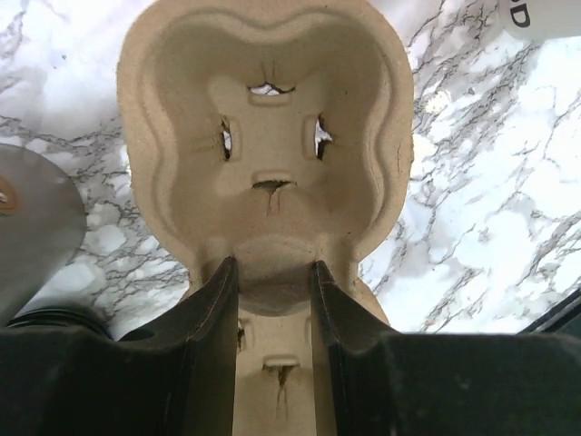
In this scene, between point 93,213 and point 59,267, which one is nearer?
point 59,267

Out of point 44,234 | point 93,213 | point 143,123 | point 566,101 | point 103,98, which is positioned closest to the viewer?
point 143,123

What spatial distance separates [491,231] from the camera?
35.7 centimetres

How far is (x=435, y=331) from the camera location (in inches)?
14.97

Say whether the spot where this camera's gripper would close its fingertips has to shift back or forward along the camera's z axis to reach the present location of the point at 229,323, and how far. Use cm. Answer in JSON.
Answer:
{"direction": "back", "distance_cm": 5.4}

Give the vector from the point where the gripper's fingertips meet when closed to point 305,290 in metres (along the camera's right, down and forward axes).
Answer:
(0.012, 0.010, 0.001)

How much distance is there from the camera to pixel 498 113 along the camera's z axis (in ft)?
1.053

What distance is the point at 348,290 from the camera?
0.150 metres

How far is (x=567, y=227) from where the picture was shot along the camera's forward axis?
0.376m

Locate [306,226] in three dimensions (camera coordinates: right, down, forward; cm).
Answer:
(0.6, 0.2, 15.2)

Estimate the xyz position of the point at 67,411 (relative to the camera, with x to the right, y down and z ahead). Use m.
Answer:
(-0.021, 0.018, 0.033)

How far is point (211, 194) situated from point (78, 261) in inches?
7.36

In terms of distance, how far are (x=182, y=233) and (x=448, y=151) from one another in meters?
0.266

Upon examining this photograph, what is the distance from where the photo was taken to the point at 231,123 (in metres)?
0.164

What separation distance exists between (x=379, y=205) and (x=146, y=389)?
11.0 centimetres

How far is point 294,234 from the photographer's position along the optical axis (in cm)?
14.8

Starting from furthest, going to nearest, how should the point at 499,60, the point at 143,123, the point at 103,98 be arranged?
the point at 499,60 > the point at 103,98 > the point at 143,123

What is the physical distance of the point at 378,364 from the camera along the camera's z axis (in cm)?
3.8

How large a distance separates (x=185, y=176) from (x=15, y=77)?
191mm

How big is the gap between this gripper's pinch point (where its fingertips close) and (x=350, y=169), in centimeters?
5.1

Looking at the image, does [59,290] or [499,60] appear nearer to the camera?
[59,290]

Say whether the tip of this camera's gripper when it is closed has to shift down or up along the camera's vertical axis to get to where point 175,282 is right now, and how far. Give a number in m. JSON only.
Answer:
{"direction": "down", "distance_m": 0.032}

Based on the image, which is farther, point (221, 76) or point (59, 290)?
point (59, 290)

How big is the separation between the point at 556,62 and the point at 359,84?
0.295 meters

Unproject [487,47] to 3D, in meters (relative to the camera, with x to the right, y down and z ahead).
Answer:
(0.166, -0.149, 0.301)

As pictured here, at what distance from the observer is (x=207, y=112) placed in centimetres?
15.7

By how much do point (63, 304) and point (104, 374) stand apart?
30.6 centimetres
